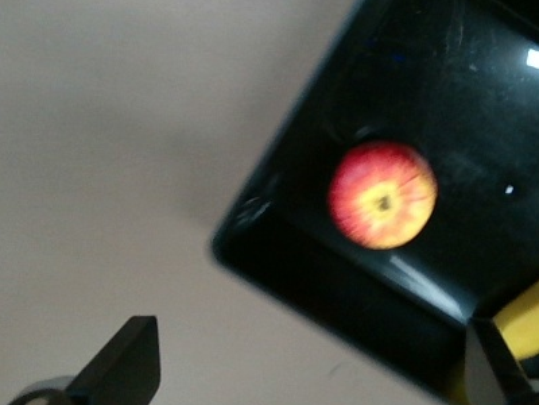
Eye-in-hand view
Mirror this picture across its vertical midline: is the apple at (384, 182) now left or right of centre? left
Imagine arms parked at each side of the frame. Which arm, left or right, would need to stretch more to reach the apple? left
